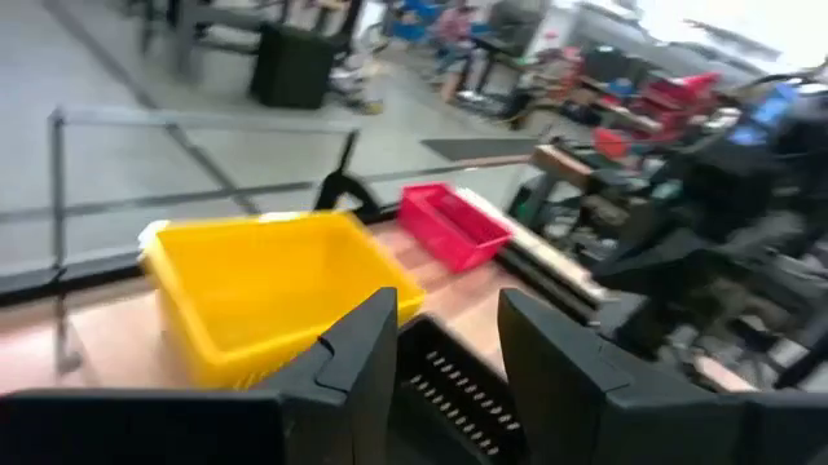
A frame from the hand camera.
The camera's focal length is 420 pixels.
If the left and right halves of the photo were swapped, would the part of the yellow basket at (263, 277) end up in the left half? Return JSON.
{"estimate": "no"}
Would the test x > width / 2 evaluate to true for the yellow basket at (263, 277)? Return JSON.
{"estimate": "no"}
